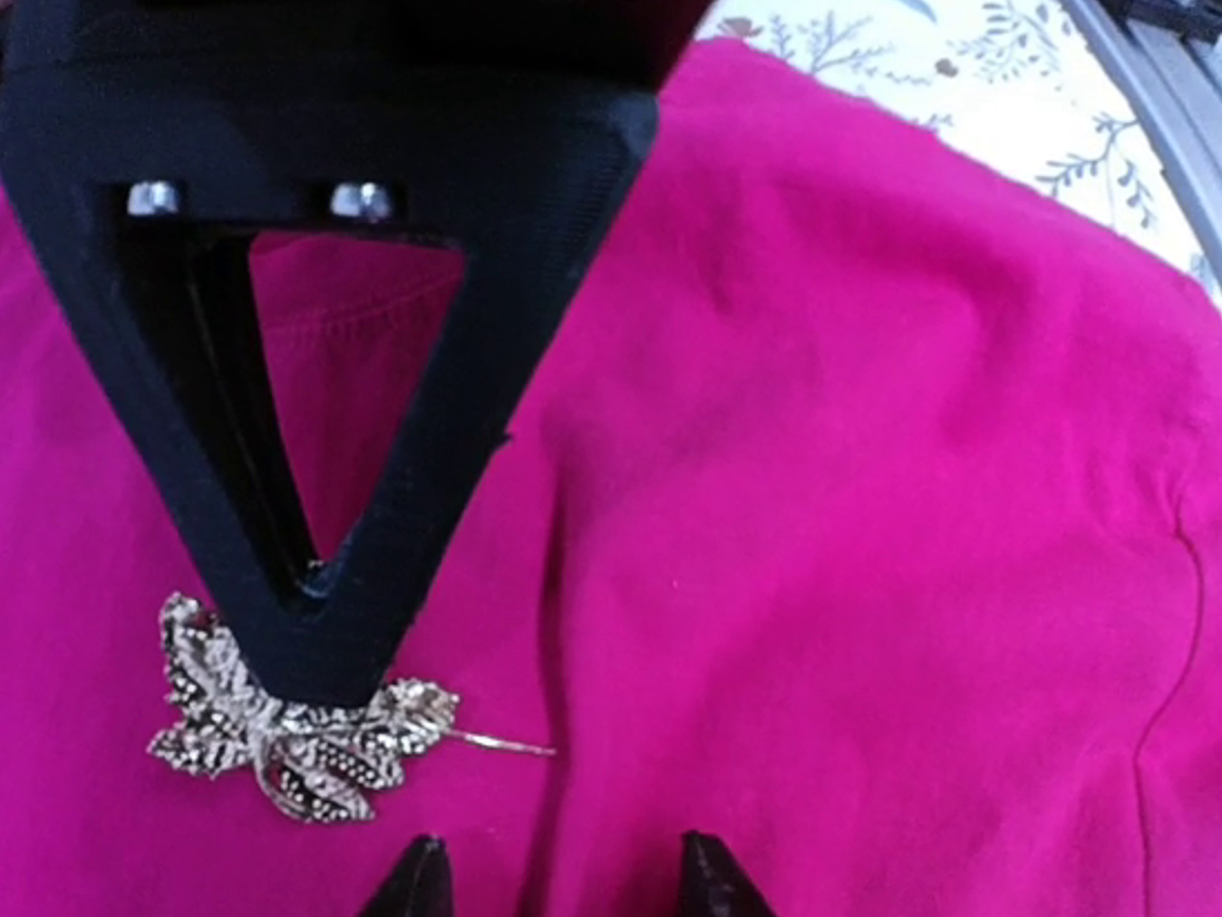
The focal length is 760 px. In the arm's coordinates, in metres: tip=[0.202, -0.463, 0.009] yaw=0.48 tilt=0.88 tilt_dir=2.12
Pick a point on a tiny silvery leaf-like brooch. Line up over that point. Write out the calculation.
Tiny silvery leaf-like brooch: pixel (315, 757)
Going straight down, the gripper lands at: (567, 865)
Gap right in the image: about -0.035 m
Gap up in the image: about 0.014 m
Image right, in the arm's axes = (cos(yaw), sin(yaw)) = (cos(0.48), sin(0.48)) = (0.887, 0.462)
Image up, in the arm's axes = (-sin(yaw), cos(yaw)) = (-0.462, 0.887)
Move = gap right * image right + gap up * image up = -0.035 * (0.887, 0.462) + 0.014 * (-0.462, 0.887) = (-0.038, -0.004) m
Target = tip + move = (0.202, -0.463) + (-0.038, -0.004) = (0.164, -0.467) m
Length of the move = sqrt((-0.038)^2 + (-0.004)^2) = 0.038 m
Already lined up (within 0.02 m)? 0.038 >= 0.02, so no
